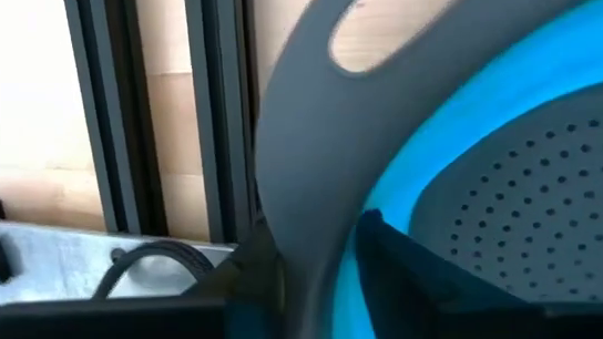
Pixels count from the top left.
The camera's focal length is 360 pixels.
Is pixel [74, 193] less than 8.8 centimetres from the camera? No.
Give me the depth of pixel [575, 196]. 11.9 centimetres.
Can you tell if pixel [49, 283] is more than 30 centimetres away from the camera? No.
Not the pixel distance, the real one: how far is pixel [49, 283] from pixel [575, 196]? 24.2 centimetres.
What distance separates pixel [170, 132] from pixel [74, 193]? 6.2 centimetres.
